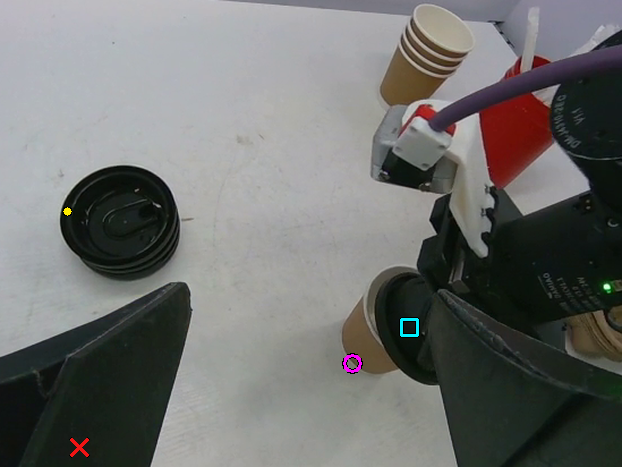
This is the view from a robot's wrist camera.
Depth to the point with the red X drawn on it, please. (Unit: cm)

8.5 centimetres.

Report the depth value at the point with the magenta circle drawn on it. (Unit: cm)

42.6 centimetres.

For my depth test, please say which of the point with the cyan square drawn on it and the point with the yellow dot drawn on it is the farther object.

The point with the yellow dot drawn on it.

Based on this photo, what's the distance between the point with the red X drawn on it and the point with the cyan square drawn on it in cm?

25.7 centimetres.

